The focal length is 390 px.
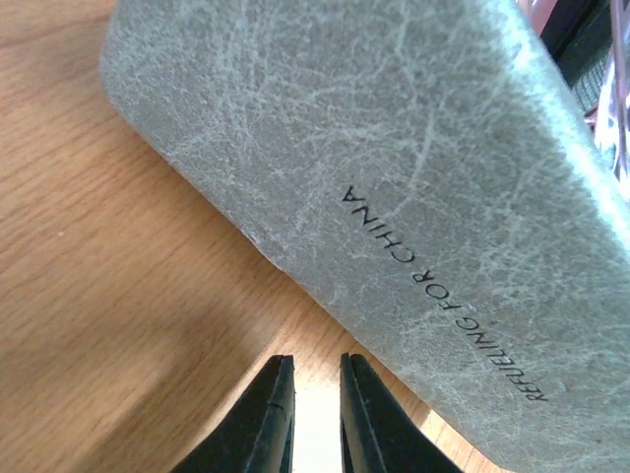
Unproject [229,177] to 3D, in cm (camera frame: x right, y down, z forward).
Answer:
(-1.8, -1.3, 8.5)

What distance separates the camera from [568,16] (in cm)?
10.0

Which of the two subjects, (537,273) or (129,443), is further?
(129,443)

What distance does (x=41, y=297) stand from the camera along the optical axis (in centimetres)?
8.4

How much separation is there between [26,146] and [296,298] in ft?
0.258

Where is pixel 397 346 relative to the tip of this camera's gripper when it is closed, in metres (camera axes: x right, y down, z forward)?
(0.021, -0.007, 0.005)

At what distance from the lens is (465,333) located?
0.085 metres

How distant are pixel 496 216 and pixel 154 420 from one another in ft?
0.291

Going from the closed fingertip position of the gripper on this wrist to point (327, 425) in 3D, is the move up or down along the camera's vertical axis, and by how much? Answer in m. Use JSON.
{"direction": "down", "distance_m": 0.023}

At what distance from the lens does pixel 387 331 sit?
0.098 m

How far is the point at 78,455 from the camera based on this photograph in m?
0.084

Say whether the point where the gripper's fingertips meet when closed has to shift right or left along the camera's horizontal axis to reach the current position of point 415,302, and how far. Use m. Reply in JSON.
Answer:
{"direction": "right", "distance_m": 0.022}

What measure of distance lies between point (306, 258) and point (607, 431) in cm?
7.7

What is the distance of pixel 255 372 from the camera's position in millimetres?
108

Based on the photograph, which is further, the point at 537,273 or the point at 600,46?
the point at 600,46

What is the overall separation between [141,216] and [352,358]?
0.063m

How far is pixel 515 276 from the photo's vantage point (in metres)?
0.070

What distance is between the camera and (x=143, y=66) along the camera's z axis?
7.3 cm

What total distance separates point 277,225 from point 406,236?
0.100ft

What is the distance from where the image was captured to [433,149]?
0.059m

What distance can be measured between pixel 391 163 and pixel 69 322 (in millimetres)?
78

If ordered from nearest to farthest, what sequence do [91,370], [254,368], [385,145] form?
[385,145] → [91,370] → [254,368]

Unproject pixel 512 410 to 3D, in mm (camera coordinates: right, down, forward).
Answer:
(50, 43, 96)

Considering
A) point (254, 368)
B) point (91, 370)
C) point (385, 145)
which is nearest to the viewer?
point (385, 145)

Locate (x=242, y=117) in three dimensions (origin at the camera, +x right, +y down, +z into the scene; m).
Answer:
(-0.013, -0.022, 0.071)

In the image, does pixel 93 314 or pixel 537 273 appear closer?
pixel 537 273

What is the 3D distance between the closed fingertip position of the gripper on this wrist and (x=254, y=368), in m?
0.022
